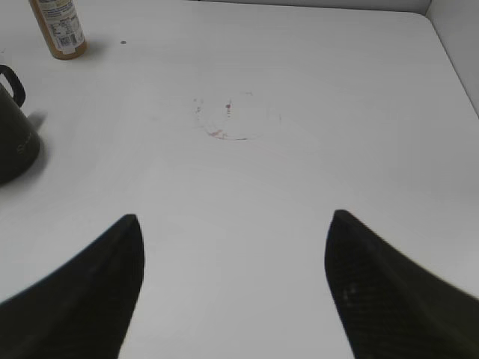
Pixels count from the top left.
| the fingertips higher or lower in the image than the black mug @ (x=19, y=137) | lower |
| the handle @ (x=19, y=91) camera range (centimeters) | 42.8 |
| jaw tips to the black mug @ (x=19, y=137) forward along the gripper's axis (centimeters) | 25.5 |
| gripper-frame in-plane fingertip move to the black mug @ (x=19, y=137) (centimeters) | 21.4 to the left, 5.5 down |
